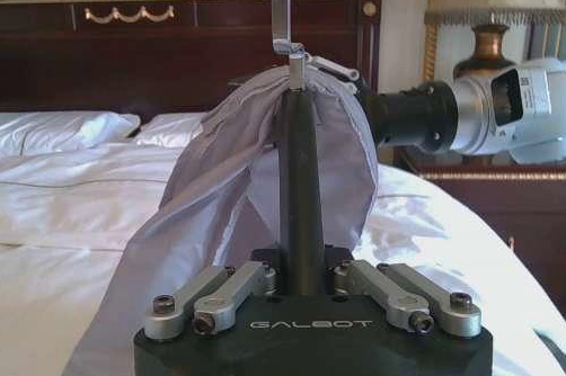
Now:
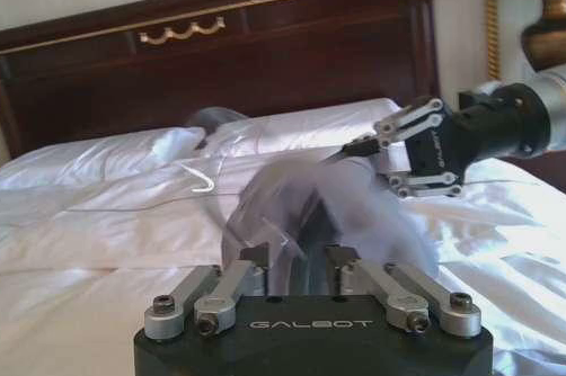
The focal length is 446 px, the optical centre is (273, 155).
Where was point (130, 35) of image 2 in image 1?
[72, 9]
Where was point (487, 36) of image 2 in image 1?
[425, 66]
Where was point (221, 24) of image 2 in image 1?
[171, 13]
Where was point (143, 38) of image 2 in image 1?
[86, 15]
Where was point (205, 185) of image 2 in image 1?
[132, 169]
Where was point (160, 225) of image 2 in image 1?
[77, 204]
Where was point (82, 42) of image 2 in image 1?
[19, 8]
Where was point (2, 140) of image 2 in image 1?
out of view
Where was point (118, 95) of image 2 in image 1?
[52, 70]
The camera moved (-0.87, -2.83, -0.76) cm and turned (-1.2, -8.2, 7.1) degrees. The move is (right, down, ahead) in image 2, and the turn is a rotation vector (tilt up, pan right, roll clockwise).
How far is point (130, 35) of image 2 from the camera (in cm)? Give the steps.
Same point in image 1: (72, 9)
Lens distortion: small
With the camera's turn undone = (72, 9) rotated by (1.2, 8.2, -7.1) degrees = (128, 28)
Parallax in y = 28 − 35 = -7 px, too small to triangulate
Estimated depth ≈ 181.9 cm
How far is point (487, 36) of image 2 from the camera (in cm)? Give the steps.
Same point in image 1: (425, 66)
Lens distortion: small
With the camera's turn undone = (425, 66) rotated by (1.2, 8.2, -7.1) degrees = (487, 27)
Parallax in y = 27 − 36 = -9 px, too small to triangulate
Estimated depth ≈ 165.2 cm
